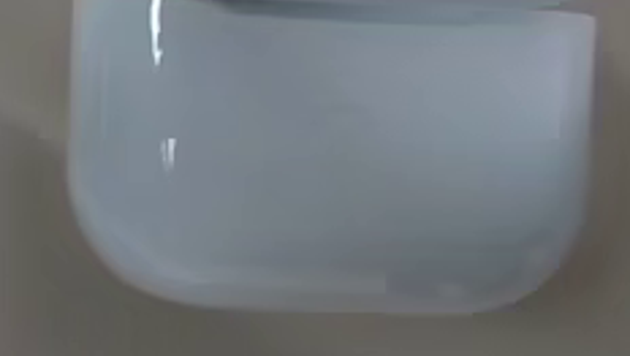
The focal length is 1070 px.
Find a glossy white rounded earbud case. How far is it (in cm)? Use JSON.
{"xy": [340, 115], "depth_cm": 9.4}
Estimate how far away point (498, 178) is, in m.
0.10
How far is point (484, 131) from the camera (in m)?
0.09
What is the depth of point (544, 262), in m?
0.10
